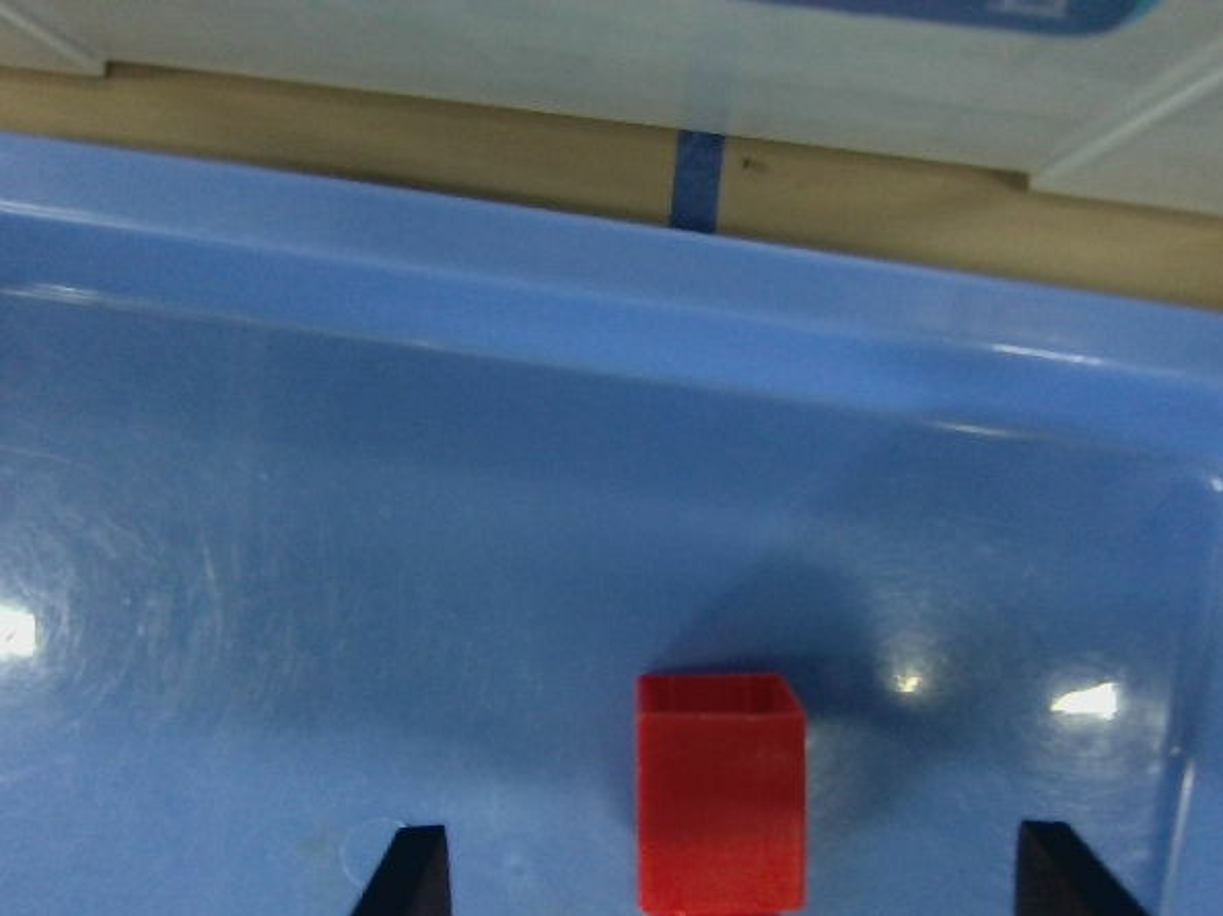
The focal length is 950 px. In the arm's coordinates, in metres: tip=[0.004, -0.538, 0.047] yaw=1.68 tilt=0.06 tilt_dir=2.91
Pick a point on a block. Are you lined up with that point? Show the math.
Block: pixel (715, 814)
Where the gripper would land: (731, 814)
Gap right in the picture: about -0.003 m
Gap up in the picture: about 0.000 m
Picture right, in the arm's axes = (cos(yaw), sin(yaw)) = (cos(1.68), sin(1.68)) = (-0.109, 0.994)
Picture up, in the arm's axes = (-sin(yaw), cos(yaw)) = (-0.994, -0.109)
Move = gap right * picture right + gap up * picture up = -0.003 * (-0.109, 0.994) + 0.000 * (-0.994, -0.109) = (0.000, -0.003) m
Target = tip + move = (0.004, -0.538) + (0.000, -0.003) = (0.004, -0.541) m
Length of the move = sqrt(0.000^2 + (-0.003)^2) = 0.003 m
Lined up (within 0.02 m)? 0.003 < 0.02, so yes
